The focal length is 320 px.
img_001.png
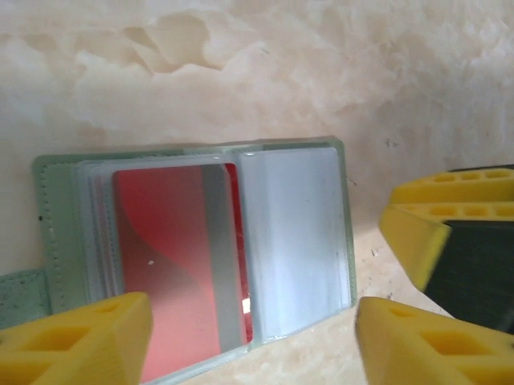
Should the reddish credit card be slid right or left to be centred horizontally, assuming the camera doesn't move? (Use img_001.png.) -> right
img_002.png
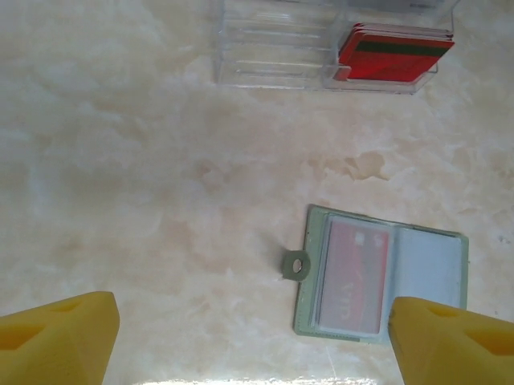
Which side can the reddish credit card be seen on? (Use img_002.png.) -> right
